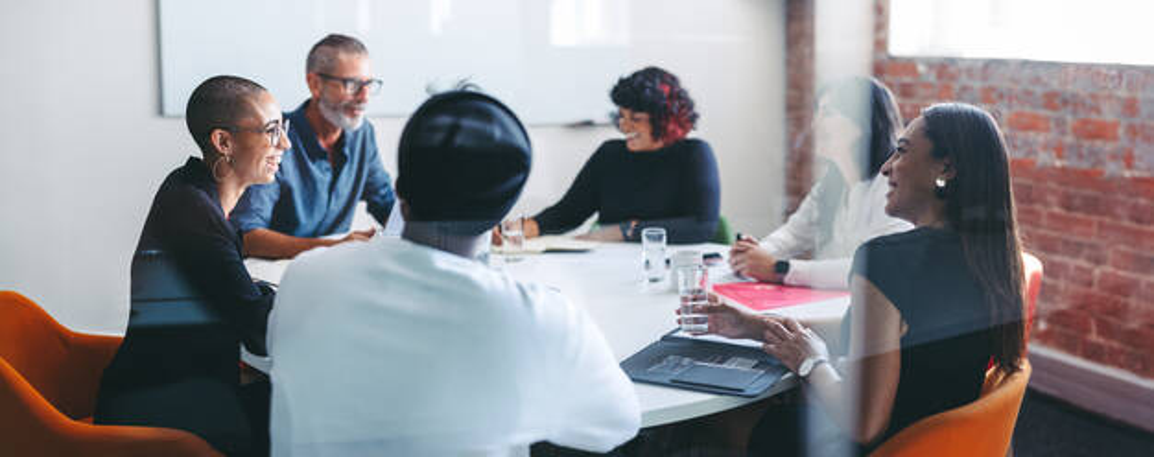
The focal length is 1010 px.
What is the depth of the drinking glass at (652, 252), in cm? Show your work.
Edges: (653, 227), (654, 285)
Physical size ~ 13.7 cm
Apparent size = sqrt((654 - 653)**2 + (285 - 227)**2) = 58 px
Depth = focal length * physical size / apparent size = 1010 * 13.7 / 58 = 238.6 cm
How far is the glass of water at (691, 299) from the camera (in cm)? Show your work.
Edges: (693, 264), (694, 334)
Physical size ~ 14.3 cm
Apparent size = sqrt((694 - 693)**2 + (334 - 264)**2) = 70 px
Depth = focal length * physical size / apparent size = 1010 * 14.3 / 70 = 206.3 cm
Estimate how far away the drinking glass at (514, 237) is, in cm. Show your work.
Edges: (513, 219), (513, 262)
Physical size ~ 10.9 cm
Apparent size = 262 - 219 = 43 px
Depth = focal length * physical size / apparent size = 1010 * 10.9 / 43 = 256.0 cm
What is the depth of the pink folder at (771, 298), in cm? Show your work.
Edges: (713, 285), (846, 295)
Physical size ~ 29.2 cm
Apparent size = sqrt((846 - 713)**2 + (295 - 285)**2) = 133 px
Depth = focal length * physical size / apparent size = 1010 * 29.2 / 133 = 221.7 cm
